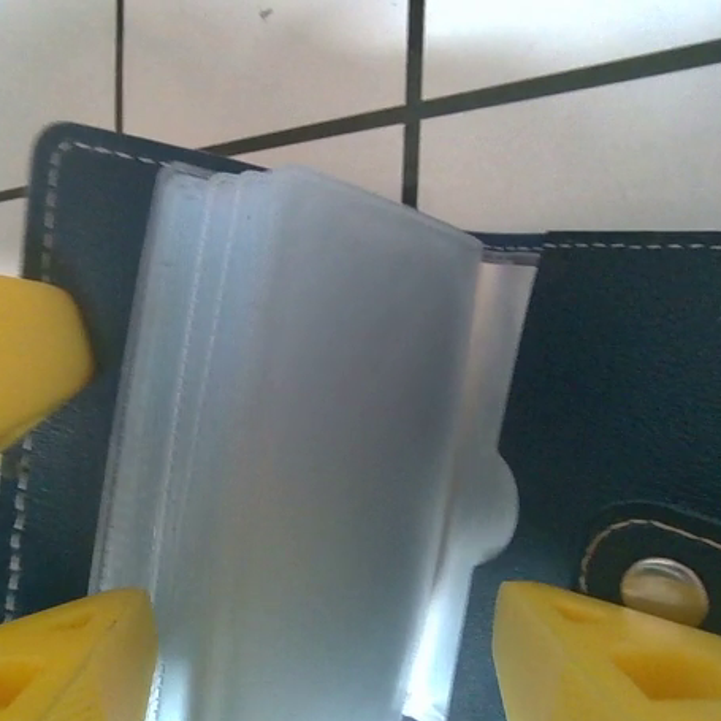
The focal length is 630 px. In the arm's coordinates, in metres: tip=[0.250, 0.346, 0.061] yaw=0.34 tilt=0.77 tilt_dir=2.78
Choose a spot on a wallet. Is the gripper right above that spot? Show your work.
Wallet: pixel (659, 365)
Where the gripper would land: (453, 551)
Gap right in the picture ≈ 0.040 m
Gap up in the picture ≈ 0.037 m
Picture right, in the arm's axes = (cos(yaw), sin(yaw)) = (cos(0.34), sin(0.34)) = (0.943, 0.333)
Picture up, in the arm's axes = (-sin(yaw), cos(yaw)) = (-0.333, 0.943)
Move = gap right × picture right + gap up × picture up = 0.040 × (0.943, 0.333) + 0.037 × (-0.333, 0.943) = (0.025, 0.048) m
Goal = tip + move = (0.250, 0.346) + (0.025, 0.048) = (0.275, 0.394) m
Length of the move = √(0.025² + 0.048²) = 0.054 m
Lined up (within 0.02 m)? 0.054 ≥ 0.02, so no
